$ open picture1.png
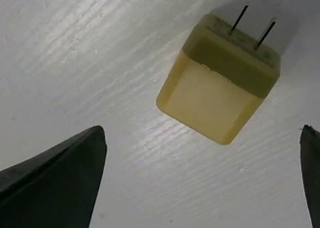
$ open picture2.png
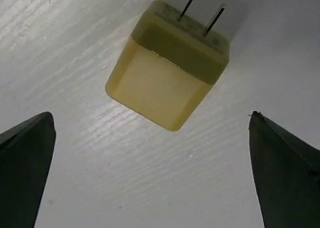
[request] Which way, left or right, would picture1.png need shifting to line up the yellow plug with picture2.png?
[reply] left
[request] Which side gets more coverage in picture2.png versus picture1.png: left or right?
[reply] right
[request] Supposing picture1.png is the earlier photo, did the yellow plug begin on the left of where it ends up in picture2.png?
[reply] no
